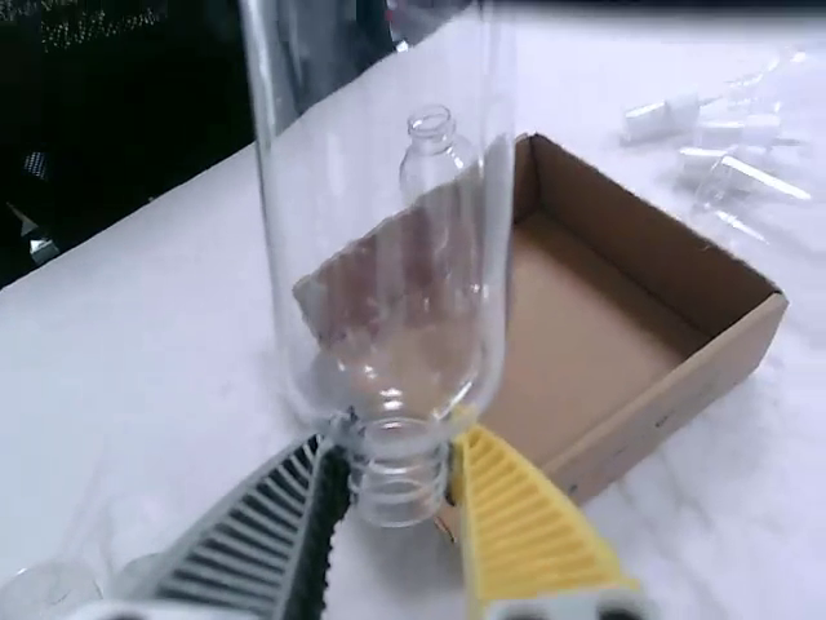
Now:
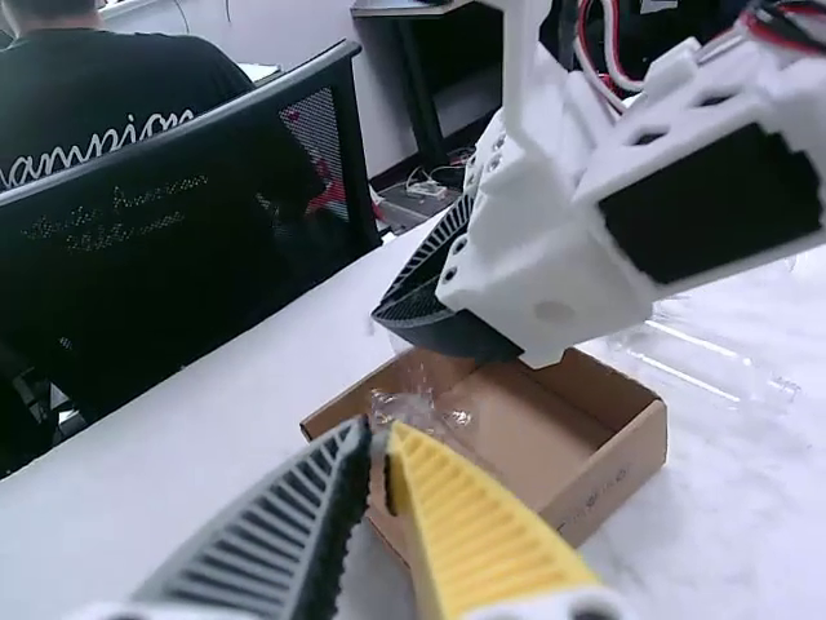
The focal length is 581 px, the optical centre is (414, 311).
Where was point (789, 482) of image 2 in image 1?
out of view
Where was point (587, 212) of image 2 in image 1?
out of view
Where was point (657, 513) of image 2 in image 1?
[736, 434]
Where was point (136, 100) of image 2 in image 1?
out of view
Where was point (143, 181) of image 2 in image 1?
out of view
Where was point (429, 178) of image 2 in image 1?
out of view
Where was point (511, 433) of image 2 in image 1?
[554, 311]
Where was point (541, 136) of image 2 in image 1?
out of view
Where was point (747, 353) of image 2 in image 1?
out of view
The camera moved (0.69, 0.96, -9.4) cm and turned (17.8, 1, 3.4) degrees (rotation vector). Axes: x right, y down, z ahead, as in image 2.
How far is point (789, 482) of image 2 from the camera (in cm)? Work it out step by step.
In image 1: out of view, so can't triangulate
Estimated depth ~ 31.7 cm
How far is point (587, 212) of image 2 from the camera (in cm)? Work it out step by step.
In image 1: out of view, so can't triangulate
Estimated depth ~ 12.9 cm
